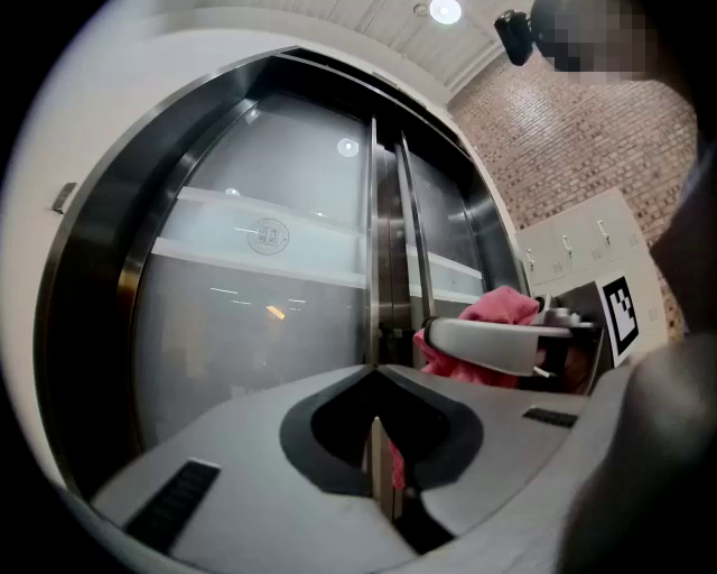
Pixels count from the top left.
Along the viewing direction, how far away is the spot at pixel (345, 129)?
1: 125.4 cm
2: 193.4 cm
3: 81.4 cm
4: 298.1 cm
3
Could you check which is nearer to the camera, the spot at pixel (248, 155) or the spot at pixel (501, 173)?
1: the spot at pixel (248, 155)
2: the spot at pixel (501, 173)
1
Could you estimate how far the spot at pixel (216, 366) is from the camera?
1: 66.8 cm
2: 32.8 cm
2
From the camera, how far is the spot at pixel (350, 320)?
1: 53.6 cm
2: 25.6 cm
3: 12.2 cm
1
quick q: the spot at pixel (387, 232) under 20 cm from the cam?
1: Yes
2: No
2
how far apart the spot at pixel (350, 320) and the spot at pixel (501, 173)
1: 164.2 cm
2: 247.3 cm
2
